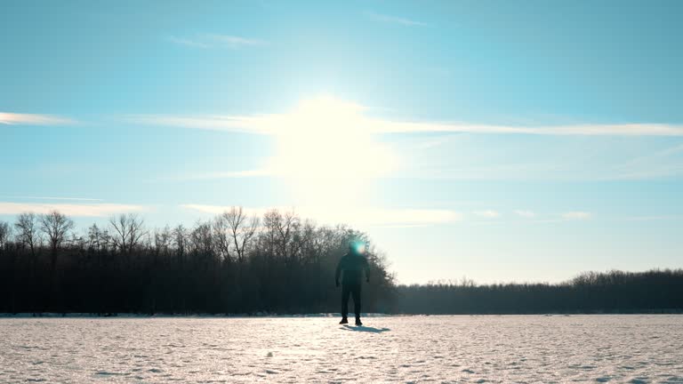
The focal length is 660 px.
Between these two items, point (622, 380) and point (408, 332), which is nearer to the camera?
point (622, 380)

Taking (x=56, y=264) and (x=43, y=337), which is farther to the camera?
(x=56, y=264)

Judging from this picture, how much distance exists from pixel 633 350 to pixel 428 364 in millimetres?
4316

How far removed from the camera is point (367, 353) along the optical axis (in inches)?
426

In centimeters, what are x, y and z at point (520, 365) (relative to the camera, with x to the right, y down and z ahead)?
(253, 245, 933)

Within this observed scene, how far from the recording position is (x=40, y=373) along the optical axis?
8.48 m

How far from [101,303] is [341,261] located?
39.5 m

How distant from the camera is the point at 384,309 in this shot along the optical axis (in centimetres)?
7419

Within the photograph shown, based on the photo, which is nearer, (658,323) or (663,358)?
(663,358)

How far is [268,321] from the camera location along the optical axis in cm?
2336

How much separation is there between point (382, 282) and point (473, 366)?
6378cm

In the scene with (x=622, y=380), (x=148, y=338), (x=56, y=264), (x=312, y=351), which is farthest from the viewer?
(x=56, y=264)

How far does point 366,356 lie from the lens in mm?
10430

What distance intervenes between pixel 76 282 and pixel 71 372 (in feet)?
172

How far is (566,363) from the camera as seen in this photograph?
9594 millimetres

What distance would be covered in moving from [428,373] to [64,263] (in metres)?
64.0

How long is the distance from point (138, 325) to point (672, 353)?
14.5 metres

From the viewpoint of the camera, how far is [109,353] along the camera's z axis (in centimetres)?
1091

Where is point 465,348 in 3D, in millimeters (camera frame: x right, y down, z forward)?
(2240, 2818, 11938)

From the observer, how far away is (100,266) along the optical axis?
2329 inches

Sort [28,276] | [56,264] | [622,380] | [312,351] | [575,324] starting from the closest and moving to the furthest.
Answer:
1. [622,380]
2. [312,351]
3. [575,324]
4. [28,276]
5. [56,264]

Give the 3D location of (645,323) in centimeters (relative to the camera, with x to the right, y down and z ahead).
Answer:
(983, 425, 2141)

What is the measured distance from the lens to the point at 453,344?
1266 cm
